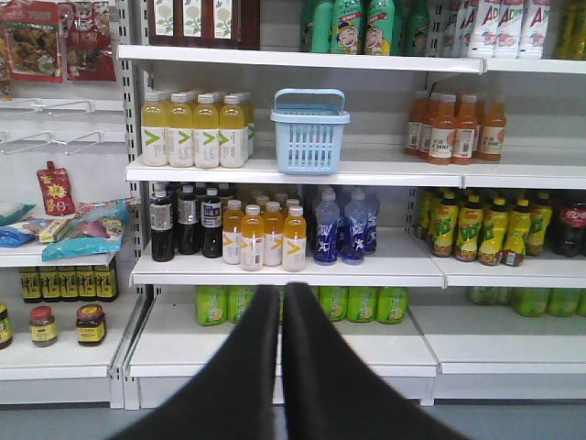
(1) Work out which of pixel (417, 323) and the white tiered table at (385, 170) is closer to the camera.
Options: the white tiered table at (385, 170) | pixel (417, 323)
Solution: the white tiered table at (385, 170)
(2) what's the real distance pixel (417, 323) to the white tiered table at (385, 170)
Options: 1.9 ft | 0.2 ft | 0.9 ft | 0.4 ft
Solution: 1.9 ft
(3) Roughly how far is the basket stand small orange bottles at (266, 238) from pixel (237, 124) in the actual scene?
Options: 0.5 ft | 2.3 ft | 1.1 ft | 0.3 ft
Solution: 1.1 ft
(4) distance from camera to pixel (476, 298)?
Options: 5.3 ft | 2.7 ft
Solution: 5.3 ft
